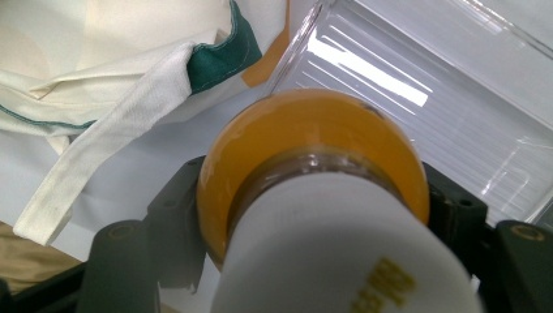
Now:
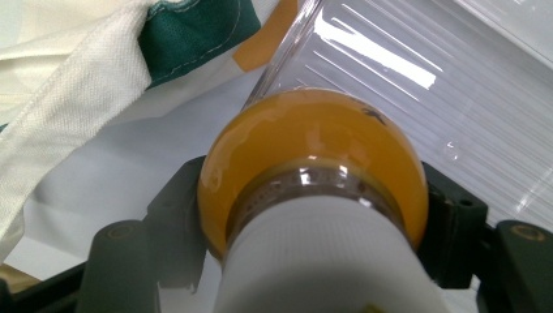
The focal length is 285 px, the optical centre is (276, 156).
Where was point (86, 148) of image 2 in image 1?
[123, 147]
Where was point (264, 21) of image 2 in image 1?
[264, 52]
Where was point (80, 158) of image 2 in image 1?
[117, 156]
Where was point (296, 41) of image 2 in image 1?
[289, 64]
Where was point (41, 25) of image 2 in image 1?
[95, 53]
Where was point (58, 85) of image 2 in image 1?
[133, 94]
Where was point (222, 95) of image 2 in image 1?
[232, 106]
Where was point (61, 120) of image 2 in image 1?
[131, 117]
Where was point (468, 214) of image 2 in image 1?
on the gripper
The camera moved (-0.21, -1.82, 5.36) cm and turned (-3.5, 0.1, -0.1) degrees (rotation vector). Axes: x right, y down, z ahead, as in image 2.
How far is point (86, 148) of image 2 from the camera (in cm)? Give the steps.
Same point in image 1: (123, 147)
Lens distortion: small
Corrected for the turn = (123, 147) rotated by (3.5, -0.1, 0.1) degrees = (122, 129)
Disparity in x = 122 - 86 = 36 px
Pixels from centre = 122 - 276 = -154 px
Depth = (focal length * move right - pixels from centre * move ahead) / disparity = (285 * (-0.21) - (-154) * 5.36) / 36 = (-59.85 - (-825.44)) / 36 = 765.59 / 36 = 21.3 cm
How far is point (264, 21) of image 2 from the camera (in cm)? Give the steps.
Same point in image 1: (264, 52)
Lens distortion: small
Corrected for the turn = (264, 52) rotated by (3.5, -0.1, 0.1) degrees = (263, 32)
Disparity in y = 32 - 21 = 11 px
Pixels from centre = 32 - 156 = -124 px
Depth = (focal length * move down - pixels from centre * move ahead) / disparity = (285 * (-1.82) - (-124) * 5.36) / 11 = (-518.7 - (-664.64)) / 11 = 145.94 / 11 = 13.3 cm
